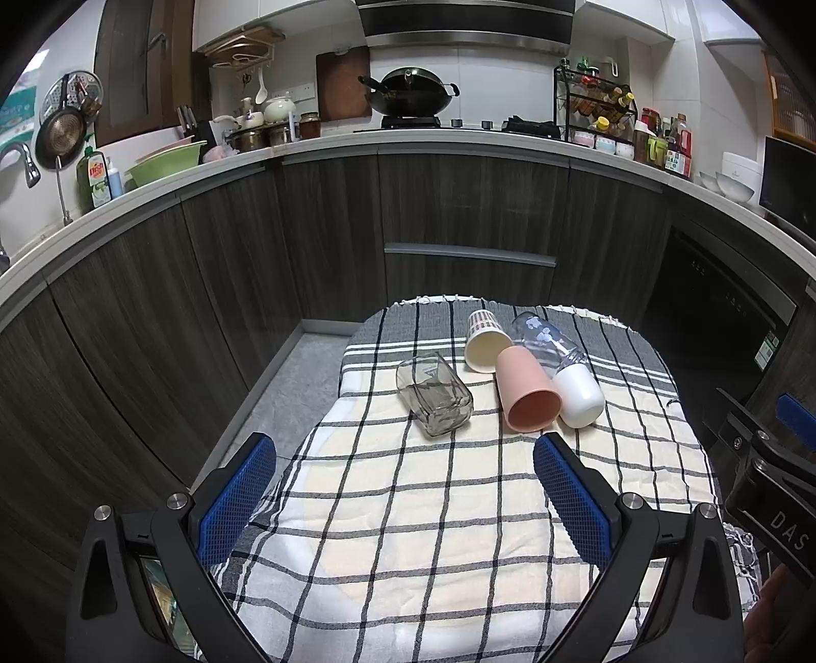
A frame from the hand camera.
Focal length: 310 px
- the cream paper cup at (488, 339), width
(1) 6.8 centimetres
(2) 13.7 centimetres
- (1)
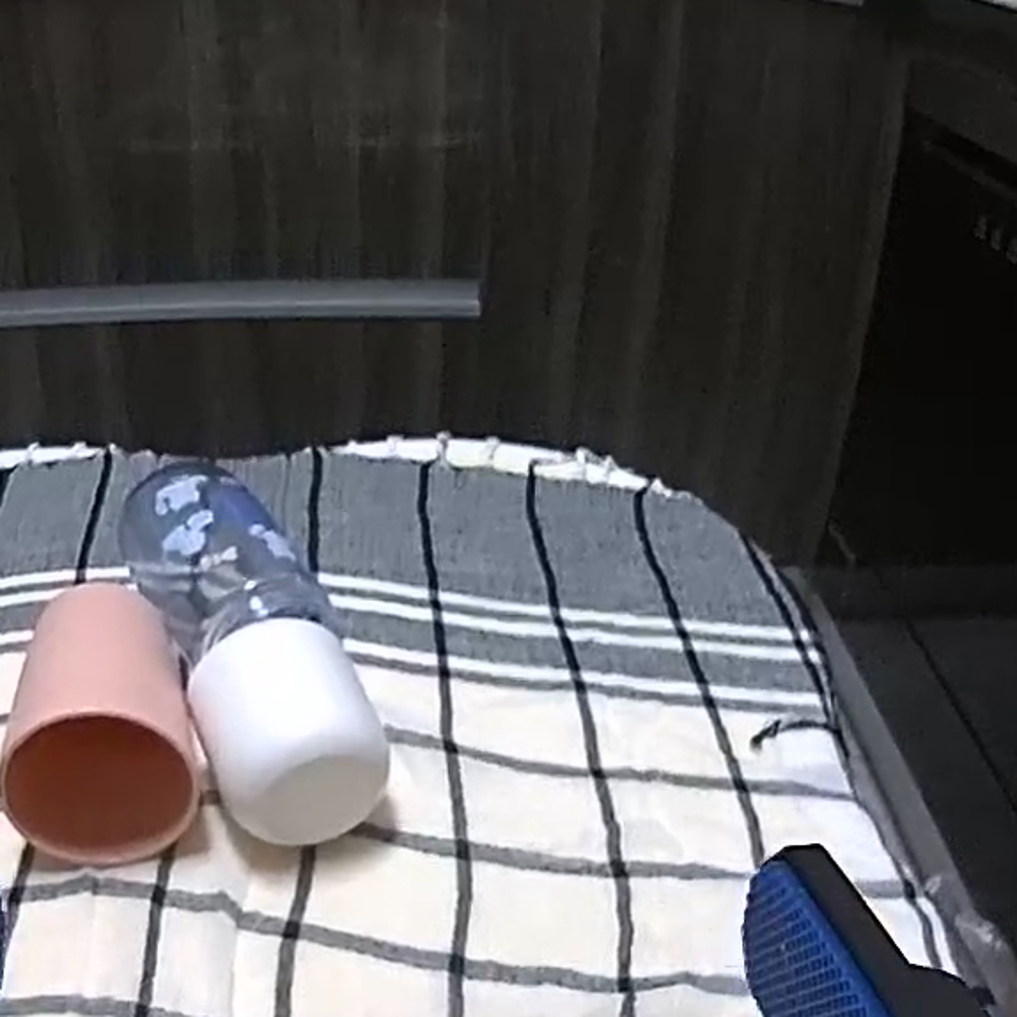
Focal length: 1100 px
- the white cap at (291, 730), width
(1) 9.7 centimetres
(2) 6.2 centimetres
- (2)
